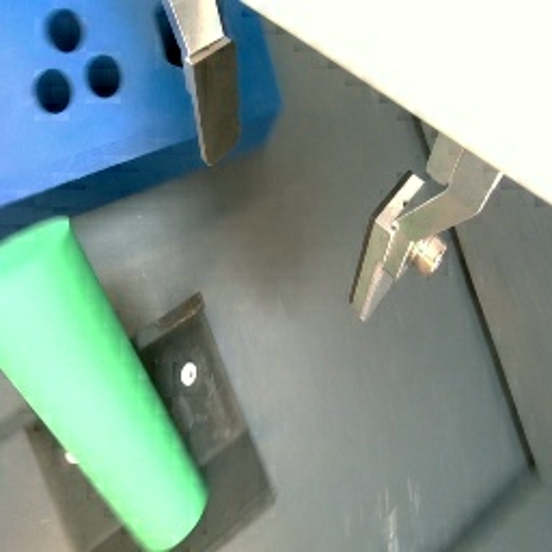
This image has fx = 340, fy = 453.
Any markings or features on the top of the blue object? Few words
round dark holes
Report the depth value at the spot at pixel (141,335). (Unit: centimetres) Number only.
17.0
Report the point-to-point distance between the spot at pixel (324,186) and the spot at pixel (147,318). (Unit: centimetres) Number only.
15.0
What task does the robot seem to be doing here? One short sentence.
It seems to be picking up the green cylinder or placing it in the black holder.
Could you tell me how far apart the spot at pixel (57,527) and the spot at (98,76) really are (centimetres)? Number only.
20.8
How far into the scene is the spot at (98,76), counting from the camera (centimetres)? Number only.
19.3
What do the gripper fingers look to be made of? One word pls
metal
